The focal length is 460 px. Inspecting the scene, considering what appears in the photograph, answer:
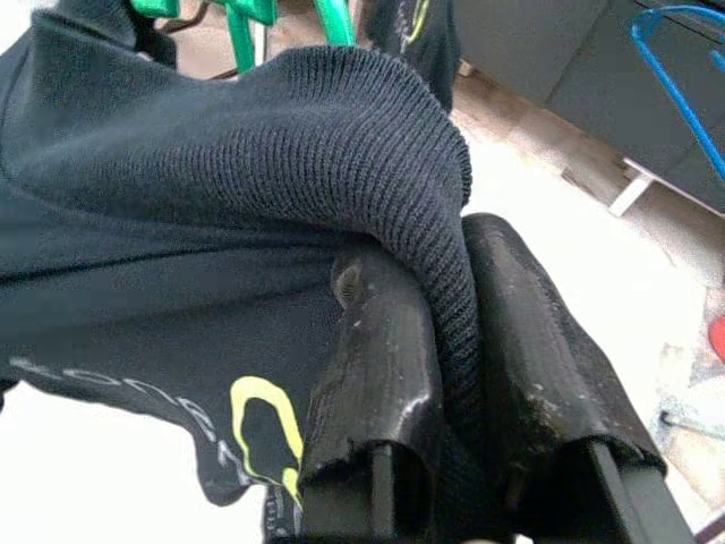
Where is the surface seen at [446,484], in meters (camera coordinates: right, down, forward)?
(0.012, 0.031, 0.066)

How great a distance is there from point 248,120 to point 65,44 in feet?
0.32

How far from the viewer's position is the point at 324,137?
7.5cm

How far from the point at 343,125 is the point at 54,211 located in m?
0.10

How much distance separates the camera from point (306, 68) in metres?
0.09

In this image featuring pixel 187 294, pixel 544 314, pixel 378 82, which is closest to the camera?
pixel 544 314

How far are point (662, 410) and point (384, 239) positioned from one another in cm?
115.8

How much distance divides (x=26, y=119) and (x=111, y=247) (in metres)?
0.06

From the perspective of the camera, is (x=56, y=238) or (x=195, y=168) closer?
(x=195, y=168)

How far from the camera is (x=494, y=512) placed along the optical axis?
0.204 ft

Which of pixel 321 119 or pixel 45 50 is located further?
pixel 45 50

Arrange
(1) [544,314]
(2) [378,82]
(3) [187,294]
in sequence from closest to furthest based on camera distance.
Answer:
(1) [544,314] < (2) [378,82] < (3) [187,294]

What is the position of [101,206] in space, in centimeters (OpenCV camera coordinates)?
(-6.8, -1.6, 11.9)

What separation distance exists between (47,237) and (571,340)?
0.457ft

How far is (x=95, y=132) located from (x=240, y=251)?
0.211 feet

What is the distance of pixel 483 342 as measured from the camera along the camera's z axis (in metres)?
0.07

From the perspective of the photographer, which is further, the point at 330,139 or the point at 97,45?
the point at 97,45

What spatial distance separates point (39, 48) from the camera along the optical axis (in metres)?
0.14

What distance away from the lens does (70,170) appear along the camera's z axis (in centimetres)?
12.3

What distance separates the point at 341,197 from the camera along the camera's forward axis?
2.89 inches

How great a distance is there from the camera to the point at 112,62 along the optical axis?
0.14 m

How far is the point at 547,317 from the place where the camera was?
0.204 feet

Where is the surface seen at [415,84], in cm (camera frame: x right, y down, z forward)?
(1.0, -3.3, 8.4)
